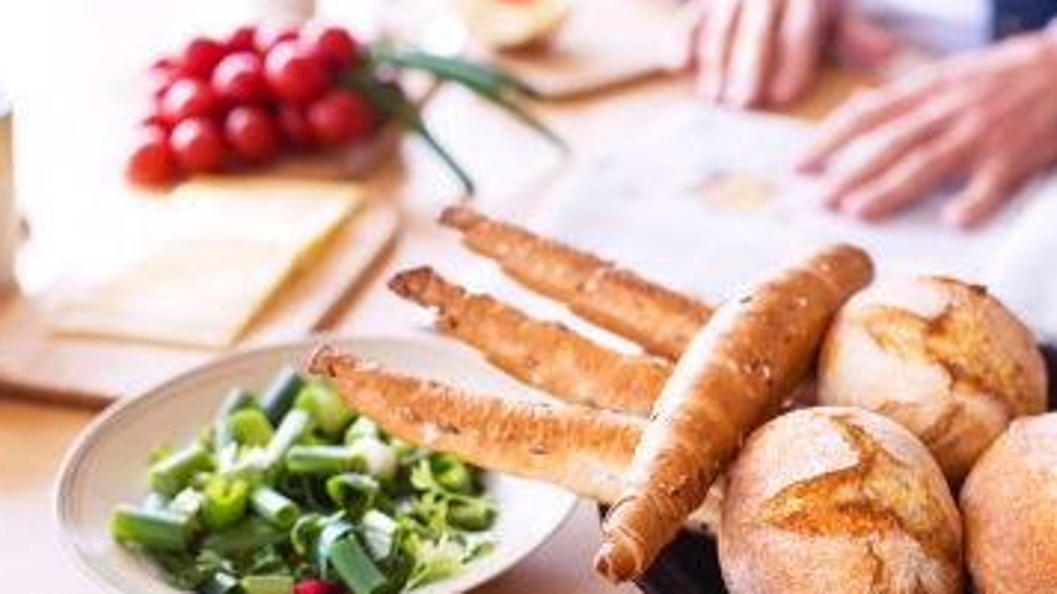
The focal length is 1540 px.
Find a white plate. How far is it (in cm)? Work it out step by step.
Position in the image: (197, 402)
Edges: (54, 491), (571, 497)
Size in the image = sqrt((571 - 54)^2 + (497 - 491)^2) = 517 px
Physical size ≈ 22.5 cm
Distance from the camera = focal length * physical size / size in the image = 1540 * 22.5 / 517 = 67.0 cm
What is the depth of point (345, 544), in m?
0.622
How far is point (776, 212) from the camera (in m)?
0.969
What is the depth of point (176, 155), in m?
0.981
